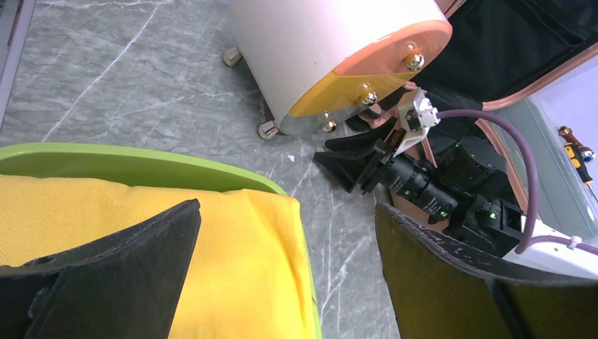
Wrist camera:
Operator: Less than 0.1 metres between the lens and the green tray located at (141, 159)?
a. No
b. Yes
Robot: a.
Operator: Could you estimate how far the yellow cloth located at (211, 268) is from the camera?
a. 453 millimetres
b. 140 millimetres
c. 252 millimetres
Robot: c.
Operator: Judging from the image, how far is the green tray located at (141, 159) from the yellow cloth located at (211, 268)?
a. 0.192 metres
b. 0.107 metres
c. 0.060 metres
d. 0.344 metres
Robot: b.
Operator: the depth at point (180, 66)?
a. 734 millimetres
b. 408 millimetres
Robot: b.
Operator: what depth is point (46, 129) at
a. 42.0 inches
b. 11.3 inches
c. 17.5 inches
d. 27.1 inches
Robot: b.
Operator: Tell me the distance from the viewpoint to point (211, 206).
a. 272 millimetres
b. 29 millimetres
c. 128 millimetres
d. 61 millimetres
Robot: a.
